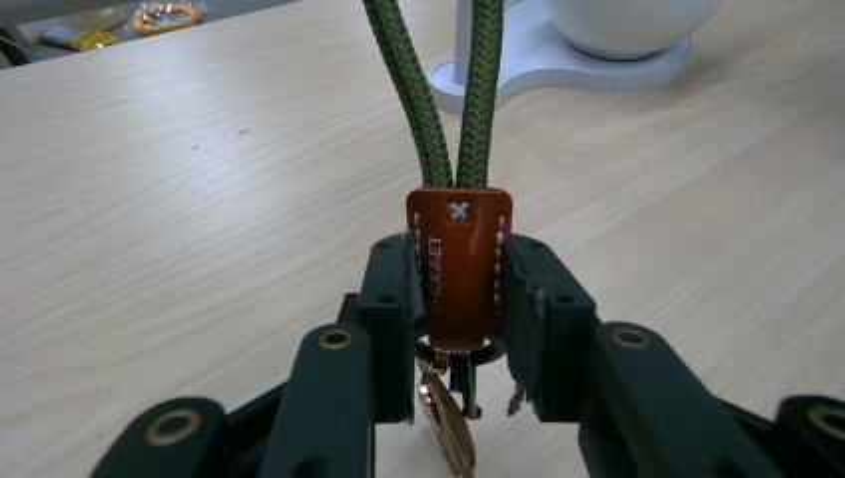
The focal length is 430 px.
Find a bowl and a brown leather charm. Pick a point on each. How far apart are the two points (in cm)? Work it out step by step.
Bowl: pixel (614, 28), depth ≈ 30.5 cm
Brown leather charm: pixel (459, 218), depth ≈ 9.5 cm
Gap in the image plane ≈ 19.4 cm
Depth gap = 30.5 - 9.5 = 21.0 cm
Straight-line distance = sqrt(gap in the image plane^2 + depth gap^2) = sqrt(19.4^2 + 21.0^2) = 28.6 cm
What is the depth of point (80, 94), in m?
0.334
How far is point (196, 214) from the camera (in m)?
0.246
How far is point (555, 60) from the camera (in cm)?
33.7
